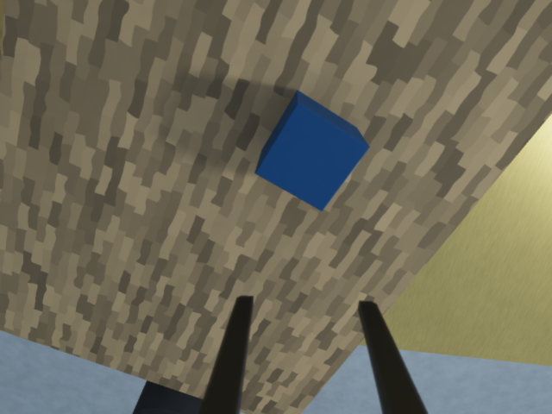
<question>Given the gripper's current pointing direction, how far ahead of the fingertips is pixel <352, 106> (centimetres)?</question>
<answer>Approx. 17.2 centimetres.</answer>
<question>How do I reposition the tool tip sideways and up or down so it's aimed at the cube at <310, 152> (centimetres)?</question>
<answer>About 0.8 centimetres to the right and 2.3 centimetres up.</answer>
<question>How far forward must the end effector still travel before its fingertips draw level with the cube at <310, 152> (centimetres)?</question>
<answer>11.7 centimetres forward.</answer>
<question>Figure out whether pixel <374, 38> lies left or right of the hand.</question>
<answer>Looks like right.</answer>
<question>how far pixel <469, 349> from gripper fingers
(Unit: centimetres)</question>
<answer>Close to 33.5 centimetres.</answer>
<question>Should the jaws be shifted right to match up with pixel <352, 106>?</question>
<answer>Yes</answer>
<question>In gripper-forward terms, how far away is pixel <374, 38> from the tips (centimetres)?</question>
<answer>Still 17.1 centimetres.</answer>
